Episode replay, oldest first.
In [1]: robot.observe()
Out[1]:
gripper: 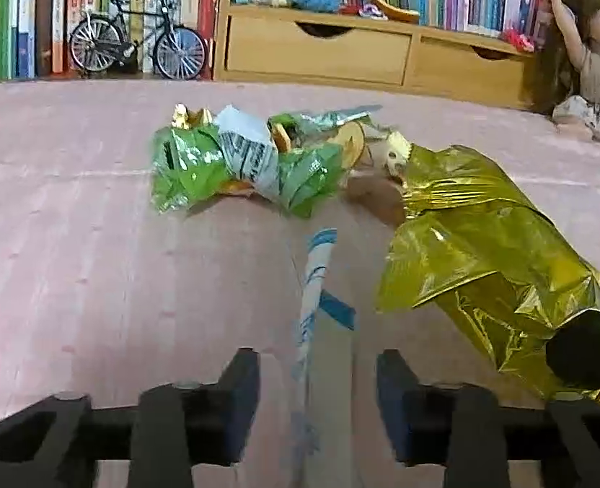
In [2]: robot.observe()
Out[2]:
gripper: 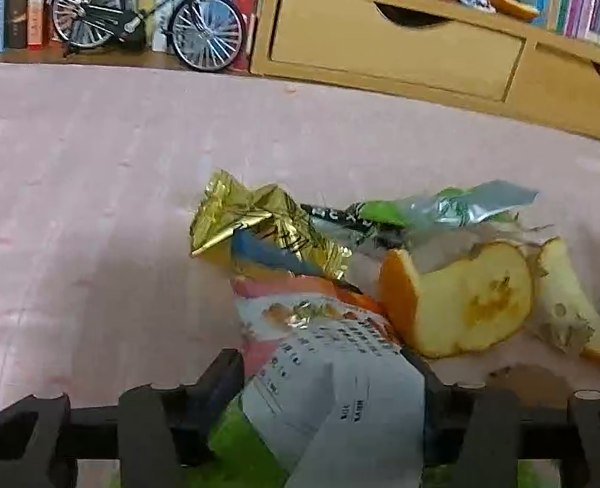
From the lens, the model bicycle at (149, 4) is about 42.4 centimeters away.
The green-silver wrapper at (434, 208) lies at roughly 25.0 centimeters from the camera.
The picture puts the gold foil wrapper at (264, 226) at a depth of 21.4 centimeters.
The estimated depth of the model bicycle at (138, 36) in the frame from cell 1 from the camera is 62.0 centimeters.
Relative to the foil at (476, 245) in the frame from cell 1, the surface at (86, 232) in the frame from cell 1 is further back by 9.5 centimeters.
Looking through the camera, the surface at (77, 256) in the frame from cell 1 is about 27.6 centimeters away.
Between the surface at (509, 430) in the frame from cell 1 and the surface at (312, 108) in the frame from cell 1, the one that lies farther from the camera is the surface at (312, 108) in the frame from cell 1.
